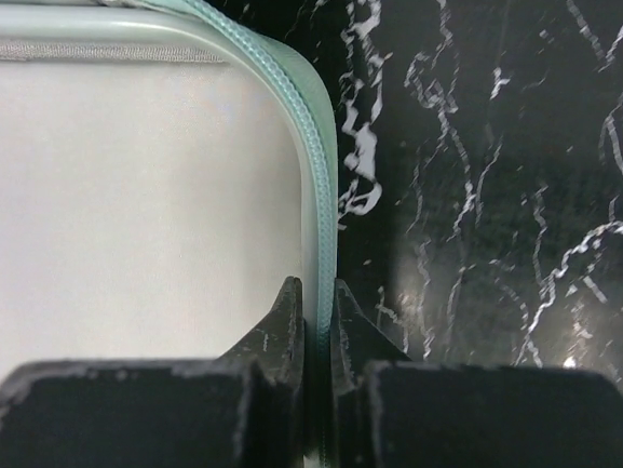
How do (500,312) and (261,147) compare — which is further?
(500,312)

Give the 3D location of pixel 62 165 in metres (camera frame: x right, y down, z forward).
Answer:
(-0.106, -0.029, 0.181)

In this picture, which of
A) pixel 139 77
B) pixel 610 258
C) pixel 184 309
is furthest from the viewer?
pixel 610 258

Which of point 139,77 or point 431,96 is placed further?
point 431,96

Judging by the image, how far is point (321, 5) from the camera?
246mm

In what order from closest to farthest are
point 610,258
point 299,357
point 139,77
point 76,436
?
point 76,436, point 299,357, point 139,77, point 610,258

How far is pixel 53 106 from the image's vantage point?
17.4cm

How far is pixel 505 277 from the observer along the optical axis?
236 millimetres

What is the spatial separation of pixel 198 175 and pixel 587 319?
221mm

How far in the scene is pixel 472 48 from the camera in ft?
0.771

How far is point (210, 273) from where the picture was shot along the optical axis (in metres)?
0.189

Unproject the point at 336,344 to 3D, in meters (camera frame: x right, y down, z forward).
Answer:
(0.005, 0.024, 0.092)

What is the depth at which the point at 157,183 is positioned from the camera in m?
0.181

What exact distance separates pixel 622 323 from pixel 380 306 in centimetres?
13.4

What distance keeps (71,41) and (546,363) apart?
0.273 metres

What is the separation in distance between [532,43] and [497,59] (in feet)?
0.069

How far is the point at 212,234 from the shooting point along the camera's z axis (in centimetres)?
18.5

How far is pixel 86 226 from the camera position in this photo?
187mm

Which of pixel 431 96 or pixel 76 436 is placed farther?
pixel 431 96

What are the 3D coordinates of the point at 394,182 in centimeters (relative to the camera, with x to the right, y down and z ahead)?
(4.8, -3.0, 24.3)

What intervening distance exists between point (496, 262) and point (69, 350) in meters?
0.226

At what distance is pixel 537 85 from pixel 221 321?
21.0cm

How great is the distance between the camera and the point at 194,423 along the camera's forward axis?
34 millimetres
